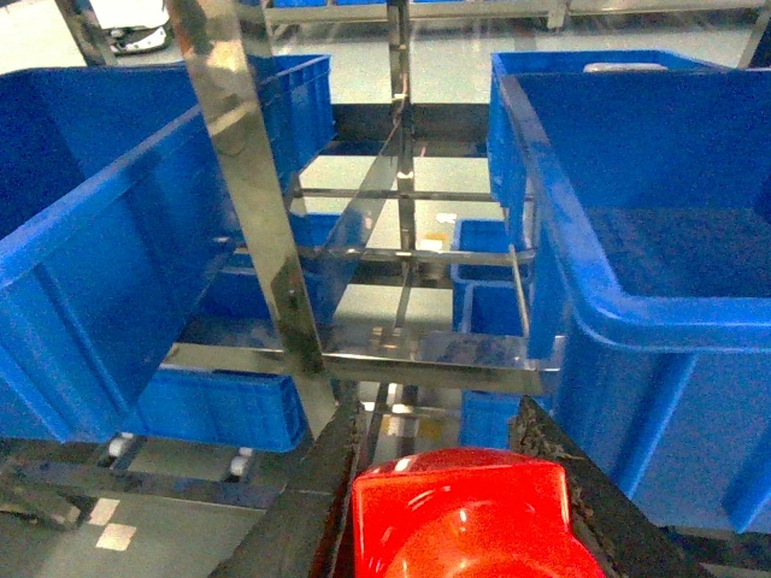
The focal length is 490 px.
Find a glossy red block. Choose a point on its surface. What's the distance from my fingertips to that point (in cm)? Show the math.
Where the fingertips would meet: pixel (437, 412), depth ≈ 10.1 cm
Glossy red block: pixel (461, 512), depth ≈ 6.8 cm
Ahead = object depth − fingertip depth = 6.8 − 10.1 = -3.3 cm
Right of the fingertips ≈ 0.1 cm
Down from the fingertips ≈ 0.7 cm
Straight-line distance = √(ahead² + right² + down²) = √((-3.3)² + 0.1² + 0.7²) = 3.4 cm
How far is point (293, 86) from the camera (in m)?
0.795
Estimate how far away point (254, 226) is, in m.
0.343
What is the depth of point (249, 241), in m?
0.352
